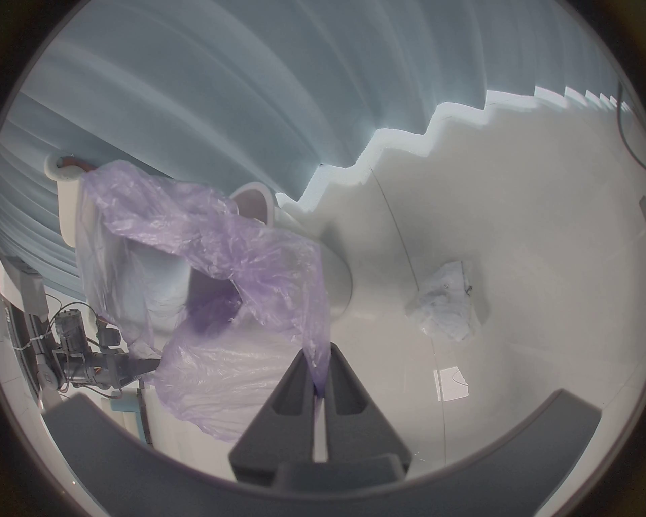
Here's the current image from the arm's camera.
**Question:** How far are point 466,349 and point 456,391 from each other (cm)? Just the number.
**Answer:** 7.0

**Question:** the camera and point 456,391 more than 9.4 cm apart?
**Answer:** yes

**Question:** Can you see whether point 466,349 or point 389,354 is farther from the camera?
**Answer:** point 389,354

